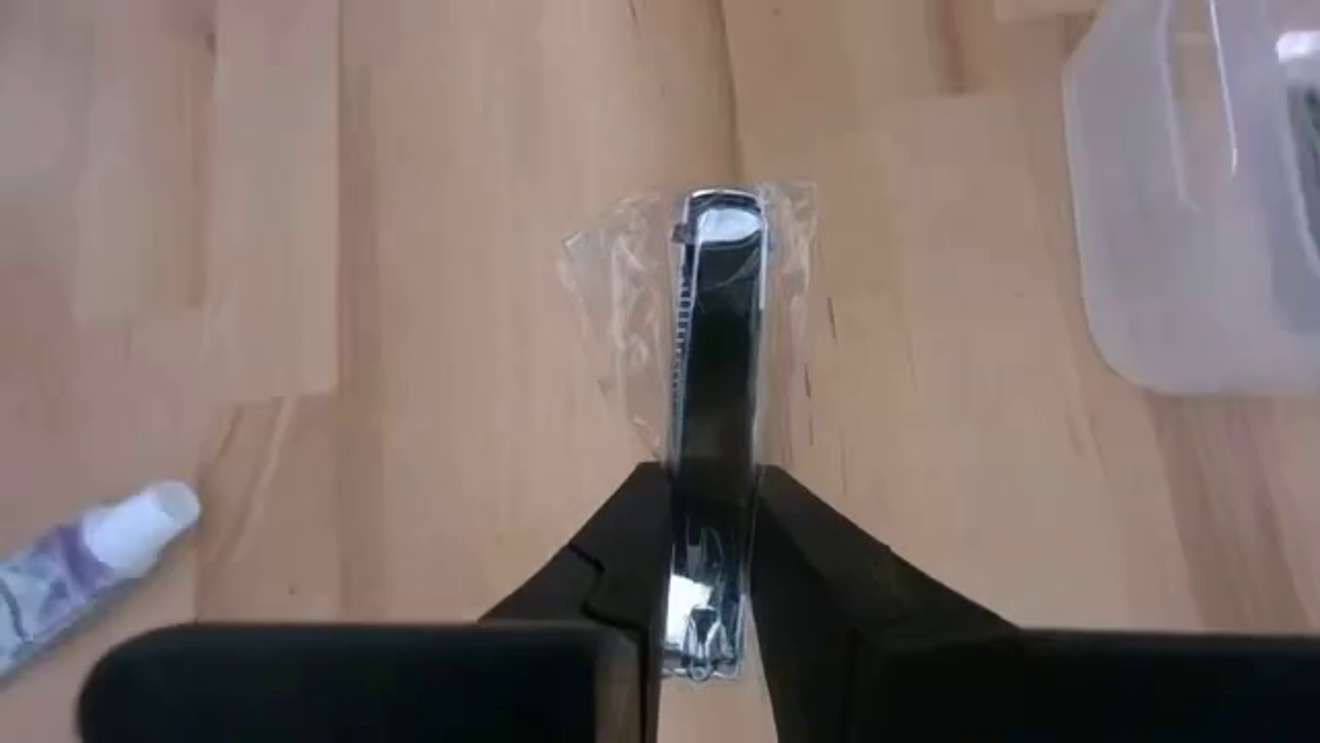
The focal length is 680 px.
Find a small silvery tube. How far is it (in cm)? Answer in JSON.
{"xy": [97, 550], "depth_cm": 19.2}
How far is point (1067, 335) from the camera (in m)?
0.207
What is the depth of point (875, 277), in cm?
21.4
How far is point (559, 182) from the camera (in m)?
0.226
